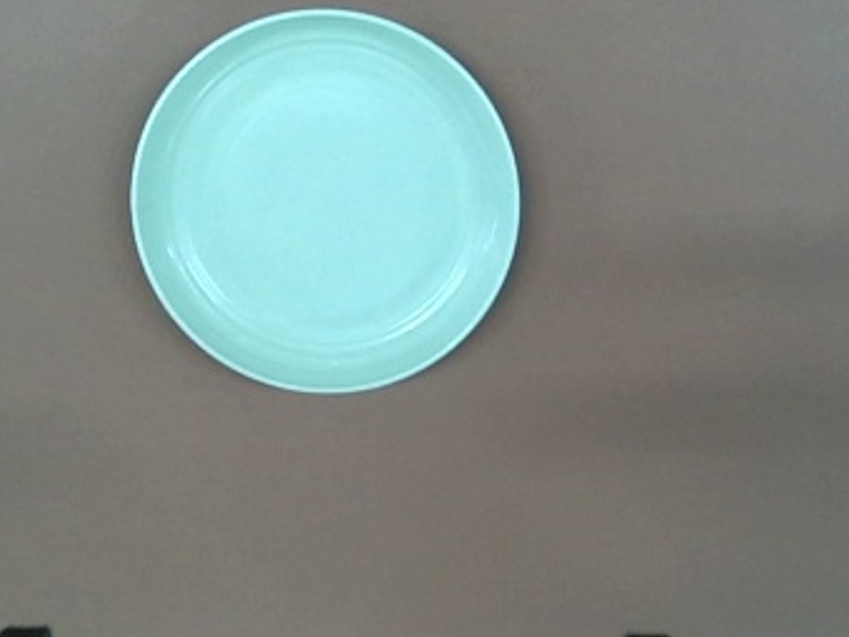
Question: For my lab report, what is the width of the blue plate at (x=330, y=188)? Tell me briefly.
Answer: 0.197 metres or so.

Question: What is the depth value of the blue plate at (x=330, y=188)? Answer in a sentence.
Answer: I'd say 0.511 metres.

